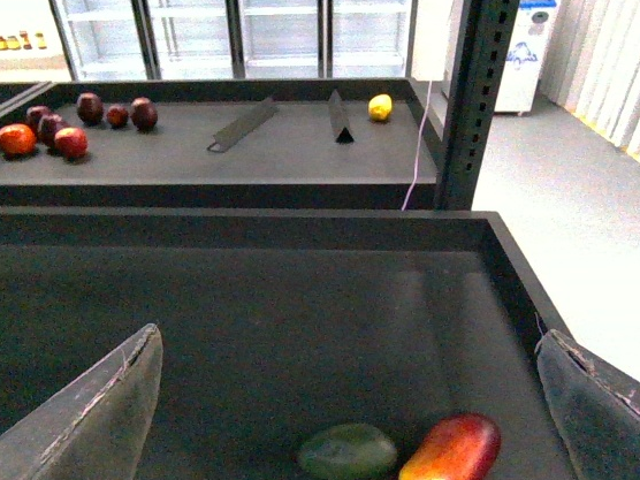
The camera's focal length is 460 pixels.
**Question:** how far sideways is the red fruit seen at x=456, y=455 from the tool tip
[A] left 12.9 cm [B] right 12.9 cm
**Answer:** [B]

**Question:** For the red fruit seen at x=456, y=455, give the up-or-down offset from the gripper's boresight in the wrist image.
[A] down 32.5 cm [B] up 32.5 cm
**Answer:** [A]

**Question:** how far ahead of the gripper tips is the red fruit seen at x=456, y=455 along its axis
[A] 96.1 cm [B] 56.8 cm [C] 33.6 cm [D] 19.9 cm
**Answer:** [D]

